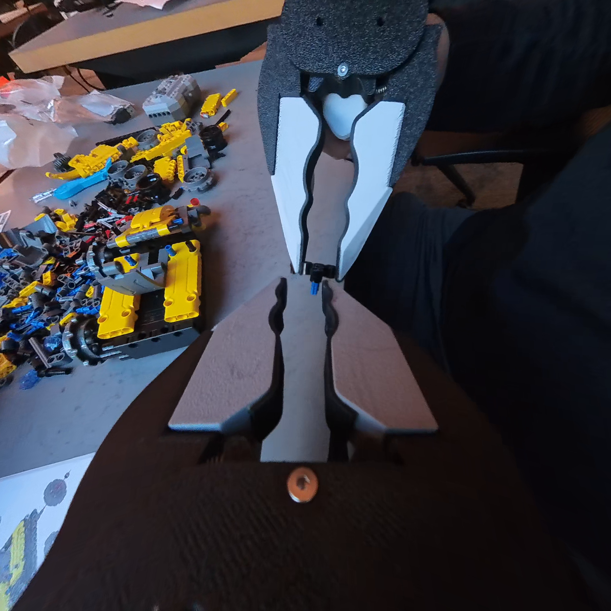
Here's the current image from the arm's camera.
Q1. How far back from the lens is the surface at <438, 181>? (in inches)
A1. approx. 46 in

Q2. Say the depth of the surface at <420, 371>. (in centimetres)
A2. approx. 8 cm

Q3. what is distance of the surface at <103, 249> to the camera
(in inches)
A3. approx. 9 in

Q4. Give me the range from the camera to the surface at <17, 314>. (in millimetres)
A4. approx. 248 mm

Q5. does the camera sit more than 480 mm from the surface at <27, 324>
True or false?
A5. false

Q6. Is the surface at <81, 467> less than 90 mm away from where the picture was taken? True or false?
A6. false

